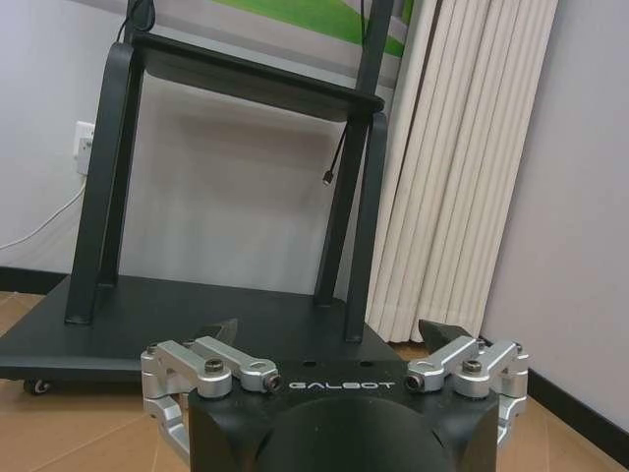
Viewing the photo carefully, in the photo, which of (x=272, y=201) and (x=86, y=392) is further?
(x=272, y=201)

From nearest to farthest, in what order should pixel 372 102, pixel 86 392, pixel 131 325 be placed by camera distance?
pixel 86 392 < pixel 131 325 < pixel 372 102

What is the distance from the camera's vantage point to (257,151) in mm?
1006

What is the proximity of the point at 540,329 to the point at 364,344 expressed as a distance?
0.472 meters

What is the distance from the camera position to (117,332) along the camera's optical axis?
661 mm

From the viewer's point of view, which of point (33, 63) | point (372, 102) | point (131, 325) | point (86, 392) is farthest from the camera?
point (33, 63)

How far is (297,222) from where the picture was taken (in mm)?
1066

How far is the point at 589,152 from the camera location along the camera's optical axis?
0.878 meters

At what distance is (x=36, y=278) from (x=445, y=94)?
1.102 metres

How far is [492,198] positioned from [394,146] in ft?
1.029

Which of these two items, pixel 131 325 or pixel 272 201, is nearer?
pixel 131 325

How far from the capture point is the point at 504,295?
1.064 metres

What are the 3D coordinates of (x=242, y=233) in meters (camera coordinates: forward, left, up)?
(1.036, 0.181, 0.015)

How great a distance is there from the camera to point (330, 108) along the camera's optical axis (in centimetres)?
85.8

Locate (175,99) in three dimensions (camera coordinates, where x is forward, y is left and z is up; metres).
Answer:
(0.936, 0.327, 0.341)

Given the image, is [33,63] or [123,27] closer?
[123,27]

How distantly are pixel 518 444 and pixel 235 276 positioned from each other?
2.431 feet

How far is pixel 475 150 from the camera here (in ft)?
3.243

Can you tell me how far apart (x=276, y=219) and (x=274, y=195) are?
6.7 cm

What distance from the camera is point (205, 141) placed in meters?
0.970

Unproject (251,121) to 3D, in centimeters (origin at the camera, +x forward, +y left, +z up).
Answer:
(98.6, 15.0, 30.3)

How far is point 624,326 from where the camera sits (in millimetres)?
765

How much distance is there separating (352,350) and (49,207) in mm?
787
